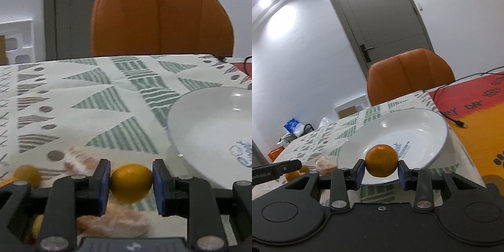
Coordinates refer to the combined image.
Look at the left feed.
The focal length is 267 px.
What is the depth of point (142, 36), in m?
0.76
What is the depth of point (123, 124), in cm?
32.7
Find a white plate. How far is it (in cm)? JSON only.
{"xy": [211, 121], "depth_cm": 33.1}
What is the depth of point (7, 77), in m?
0.43
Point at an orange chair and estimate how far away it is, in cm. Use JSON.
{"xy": [161, 13], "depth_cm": 79.2}
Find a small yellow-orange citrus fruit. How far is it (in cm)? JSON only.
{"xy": [132, 181], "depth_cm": 12.9}
